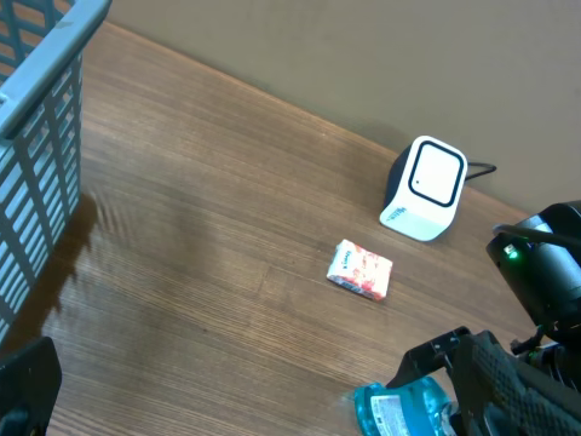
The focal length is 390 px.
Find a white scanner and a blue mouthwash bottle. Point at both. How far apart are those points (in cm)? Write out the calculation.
White scanner: pixel (429, 171), depth ≈ 54.2 cm
Blue mouthwash bottle: pixel (398, 412), depth ≈ 35.8 cm
Gap in the image plane ≈ 26.6 cm
Depth gap = 54.2 - 35.8 = 18.4 cm
Straight-line distance = √(gap in the image plane² + depth gap²) = √(26.6² + 18.4²) = 32.3 cm
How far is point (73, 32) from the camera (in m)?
0.218
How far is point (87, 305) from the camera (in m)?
0.420
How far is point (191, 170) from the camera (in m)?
0.530
